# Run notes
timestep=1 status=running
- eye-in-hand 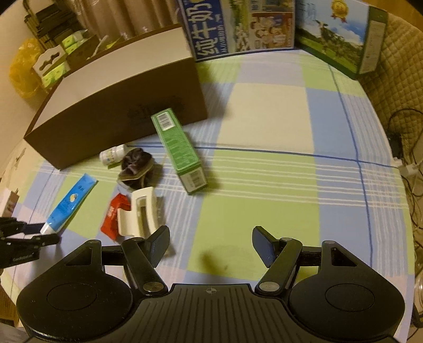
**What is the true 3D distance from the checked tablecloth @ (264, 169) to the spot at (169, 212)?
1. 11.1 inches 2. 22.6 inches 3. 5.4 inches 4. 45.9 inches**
3.

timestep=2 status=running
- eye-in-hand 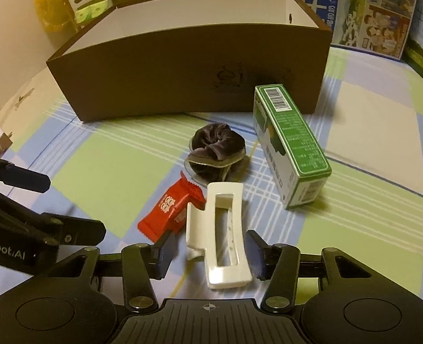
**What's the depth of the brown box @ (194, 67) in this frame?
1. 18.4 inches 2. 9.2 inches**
2.

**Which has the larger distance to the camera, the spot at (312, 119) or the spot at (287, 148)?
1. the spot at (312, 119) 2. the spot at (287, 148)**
1.

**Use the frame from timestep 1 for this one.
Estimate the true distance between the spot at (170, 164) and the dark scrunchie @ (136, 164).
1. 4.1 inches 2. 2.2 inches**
2.

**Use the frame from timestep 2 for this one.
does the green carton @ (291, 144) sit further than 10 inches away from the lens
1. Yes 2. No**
2.

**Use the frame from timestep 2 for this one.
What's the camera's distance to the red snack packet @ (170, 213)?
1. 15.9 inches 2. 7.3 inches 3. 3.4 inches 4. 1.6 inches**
2.

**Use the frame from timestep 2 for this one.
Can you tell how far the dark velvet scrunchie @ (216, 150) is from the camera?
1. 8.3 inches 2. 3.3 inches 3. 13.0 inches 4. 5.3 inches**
1.

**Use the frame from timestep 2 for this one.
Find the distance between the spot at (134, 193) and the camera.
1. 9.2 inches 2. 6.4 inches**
1.

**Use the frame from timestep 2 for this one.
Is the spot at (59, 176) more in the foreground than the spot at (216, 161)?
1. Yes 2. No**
2.

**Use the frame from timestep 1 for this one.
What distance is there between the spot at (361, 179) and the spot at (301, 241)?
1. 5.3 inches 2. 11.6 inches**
1.

